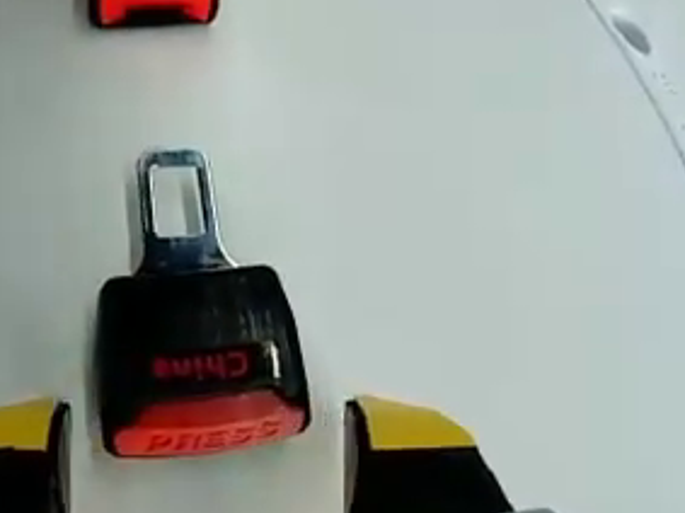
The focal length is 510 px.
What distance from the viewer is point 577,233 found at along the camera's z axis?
21.3 cm

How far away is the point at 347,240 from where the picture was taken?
16.9cm

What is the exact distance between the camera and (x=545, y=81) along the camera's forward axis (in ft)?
0.833

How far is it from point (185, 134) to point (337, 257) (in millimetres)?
66

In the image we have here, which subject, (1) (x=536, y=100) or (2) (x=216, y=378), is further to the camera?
(1) (x=536, y=100)

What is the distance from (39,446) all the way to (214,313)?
0.175 feet

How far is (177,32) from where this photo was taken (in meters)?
0.181

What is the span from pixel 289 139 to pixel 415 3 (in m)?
0.123

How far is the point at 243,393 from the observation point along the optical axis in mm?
114

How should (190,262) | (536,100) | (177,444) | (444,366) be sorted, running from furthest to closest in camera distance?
(536,100) → (444,366) → (190,262) → (177,444)

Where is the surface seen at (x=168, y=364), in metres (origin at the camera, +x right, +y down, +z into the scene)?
(-0.038, 0.025, 0.111)

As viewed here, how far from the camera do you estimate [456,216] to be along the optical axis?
19.0 centimetres

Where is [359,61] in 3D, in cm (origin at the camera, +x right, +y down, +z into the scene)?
(1.0, -8.1, 20.7)

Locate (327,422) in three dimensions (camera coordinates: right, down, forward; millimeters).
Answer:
(-2, 48, 144)

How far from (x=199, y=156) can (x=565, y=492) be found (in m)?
0.178

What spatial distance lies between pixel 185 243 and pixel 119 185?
1.21 inches

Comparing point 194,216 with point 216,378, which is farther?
point 194,216

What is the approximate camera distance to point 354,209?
0.574 feet

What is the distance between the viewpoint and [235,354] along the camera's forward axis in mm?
117

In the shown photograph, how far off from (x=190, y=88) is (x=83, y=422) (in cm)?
12.0

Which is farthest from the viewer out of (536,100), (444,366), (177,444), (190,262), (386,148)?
(536,100)

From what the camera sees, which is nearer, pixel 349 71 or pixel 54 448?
pixel 54 448

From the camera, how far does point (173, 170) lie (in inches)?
6.02
